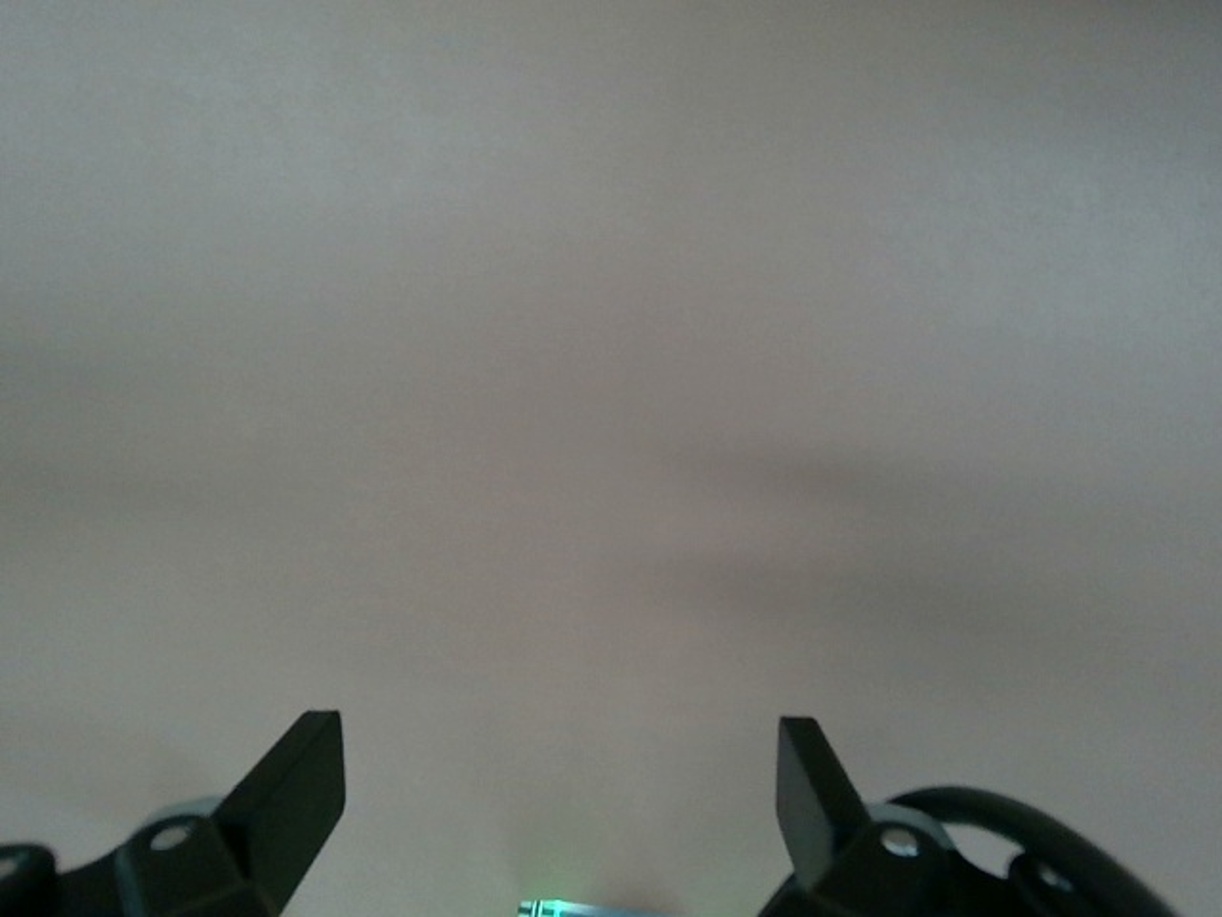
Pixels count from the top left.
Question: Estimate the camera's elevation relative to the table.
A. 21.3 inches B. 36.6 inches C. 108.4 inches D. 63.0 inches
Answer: A.

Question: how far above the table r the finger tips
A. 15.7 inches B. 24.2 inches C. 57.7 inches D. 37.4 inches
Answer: A.

